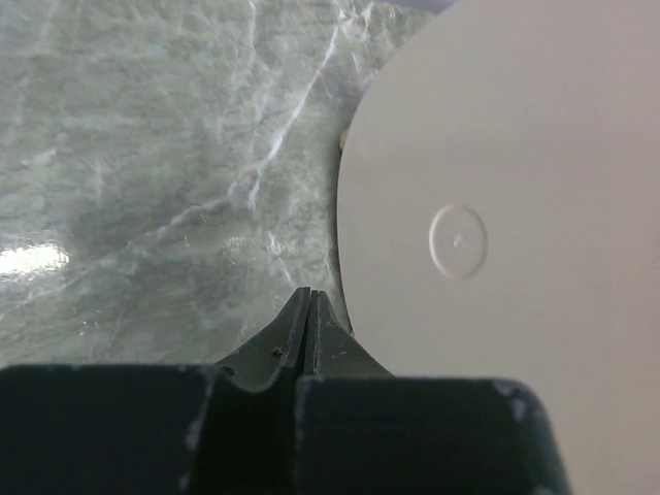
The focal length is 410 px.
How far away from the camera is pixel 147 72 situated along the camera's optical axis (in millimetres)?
248

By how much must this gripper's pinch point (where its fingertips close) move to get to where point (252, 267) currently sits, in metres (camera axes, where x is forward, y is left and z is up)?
(0.134, 0.048, 0.005)

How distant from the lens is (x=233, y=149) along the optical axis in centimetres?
27.6

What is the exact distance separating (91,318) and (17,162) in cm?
9.4

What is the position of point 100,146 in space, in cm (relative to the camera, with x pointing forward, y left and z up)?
(23.5, 13.4, 6.1)

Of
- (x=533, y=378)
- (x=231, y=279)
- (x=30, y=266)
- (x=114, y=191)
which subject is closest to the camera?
(x=533, y=378)

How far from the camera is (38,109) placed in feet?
0.722

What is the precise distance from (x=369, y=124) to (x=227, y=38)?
0.118 m

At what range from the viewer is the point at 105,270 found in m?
0.238

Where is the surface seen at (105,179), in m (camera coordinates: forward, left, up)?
(0.237, 0.132, 0.042)

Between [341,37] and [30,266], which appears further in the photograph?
[341,37]

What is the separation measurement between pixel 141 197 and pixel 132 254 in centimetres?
3.5

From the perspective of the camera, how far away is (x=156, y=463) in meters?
0.029

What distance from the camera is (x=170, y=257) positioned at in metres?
0.256

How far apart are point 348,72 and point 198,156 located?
0.141m

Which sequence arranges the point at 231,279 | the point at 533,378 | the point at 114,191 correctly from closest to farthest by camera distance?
the point at 533,378
the point at 114,191
the point at 231,279

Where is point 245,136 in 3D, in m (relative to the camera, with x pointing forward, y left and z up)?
(0.280, 0.057, 0.079)

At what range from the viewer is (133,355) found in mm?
245

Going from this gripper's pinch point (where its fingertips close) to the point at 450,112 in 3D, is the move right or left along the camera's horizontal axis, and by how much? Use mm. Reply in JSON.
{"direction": "right", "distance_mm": 66}

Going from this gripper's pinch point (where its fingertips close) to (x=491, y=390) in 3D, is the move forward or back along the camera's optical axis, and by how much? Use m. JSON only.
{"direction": "back", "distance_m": 0.117}

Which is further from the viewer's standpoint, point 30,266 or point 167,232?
point 167,232

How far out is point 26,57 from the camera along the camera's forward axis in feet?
0.713

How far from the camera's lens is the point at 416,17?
357 mm

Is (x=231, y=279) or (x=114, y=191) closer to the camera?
(x=114, y=191)

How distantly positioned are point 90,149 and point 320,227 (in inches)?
6.25

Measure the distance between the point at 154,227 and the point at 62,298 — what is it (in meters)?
0.064

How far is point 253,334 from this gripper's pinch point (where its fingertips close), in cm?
14.8
